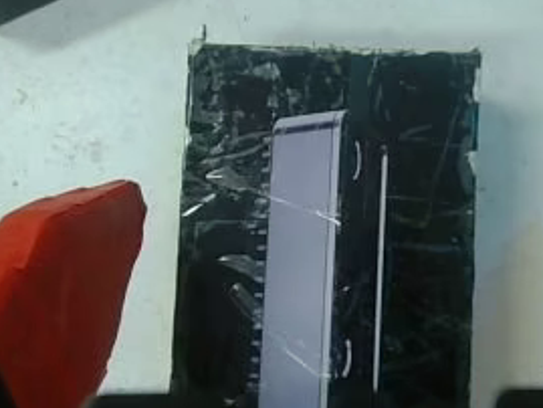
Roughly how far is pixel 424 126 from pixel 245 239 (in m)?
0.037

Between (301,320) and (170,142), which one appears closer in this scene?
(301,320)

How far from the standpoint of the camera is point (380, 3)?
13.6 centimetres

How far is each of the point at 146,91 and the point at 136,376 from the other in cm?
6.3

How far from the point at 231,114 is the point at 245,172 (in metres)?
0.011

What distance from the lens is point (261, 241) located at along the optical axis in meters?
0.108

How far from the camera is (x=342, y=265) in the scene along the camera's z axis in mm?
105

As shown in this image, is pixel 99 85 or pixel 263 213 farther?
pixel 99 85

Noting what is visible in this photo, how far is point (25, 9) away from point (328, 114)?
0.080 metres

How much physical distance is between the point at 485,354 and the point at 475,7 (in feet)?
0.247

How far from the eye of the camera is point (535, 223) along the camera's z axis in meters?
0.123

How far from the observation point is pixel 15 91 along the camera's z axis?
14.9 cm

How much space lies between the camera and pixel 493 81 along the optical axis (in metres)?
0.129

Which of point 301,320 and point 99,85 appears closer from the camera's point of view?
point 301,320

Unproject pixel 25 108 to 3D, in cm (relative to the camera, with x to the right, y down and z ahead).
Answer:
(-5.4, -2.1, 14.8)

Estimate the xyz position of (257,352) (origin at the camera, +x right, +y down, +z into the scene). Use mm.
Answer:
(-2, 26, 106)

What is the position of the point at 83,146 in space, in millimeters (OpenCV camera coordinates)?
(-41, -12, 144)

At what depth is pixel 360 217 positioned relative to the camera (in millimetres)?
106

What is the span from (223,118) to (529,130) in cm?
6.5

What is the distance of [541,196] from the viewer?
124mm

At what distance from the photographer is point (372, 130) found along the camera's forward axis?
0.108 metres
